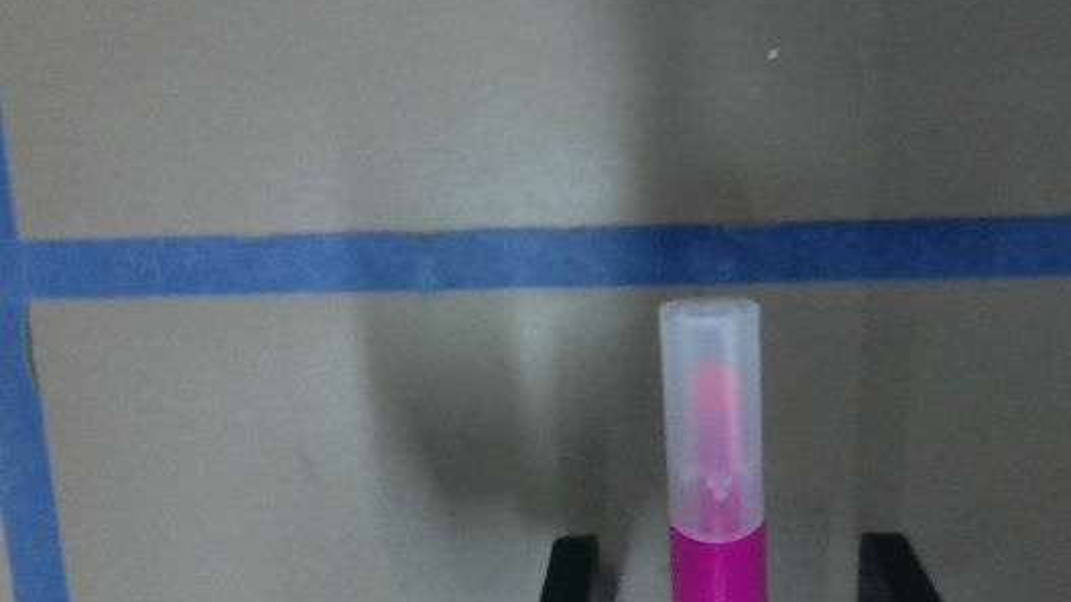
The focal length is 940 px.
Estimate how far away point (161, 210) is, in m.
0.155
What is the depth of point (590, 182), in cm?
15.3
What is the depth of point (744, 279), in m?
0.155
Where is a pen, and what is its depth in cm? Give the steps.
Position in the image: (706, 334)
Opposite edges: (670, 518), (763, 516)
Apparent span = sqrt((763 - 670)^2 + (518 - 516)^2) = 93 px
Real span ≈ 1.5 cm
Depth = focal length * real span / apparent span = 940 * 1.5 / 93 = 15.2 cm
